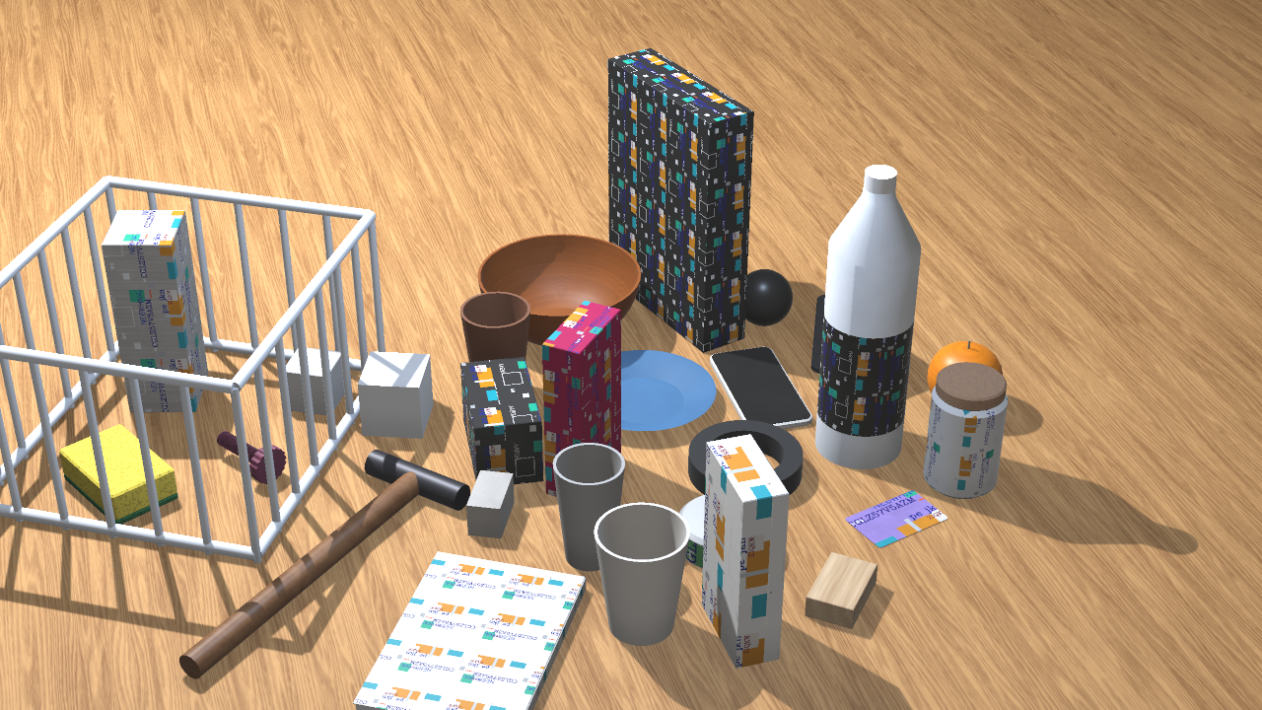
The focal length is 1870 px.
**What distance is the box seen at [502, 418] from the camera at?**
1.82 m.

**What distance is the phone seen at [760, 388] from the camera at?**
1.98 m.

**What distance is the plate seen at [663, 390] from the camera at?**
1.98 m.

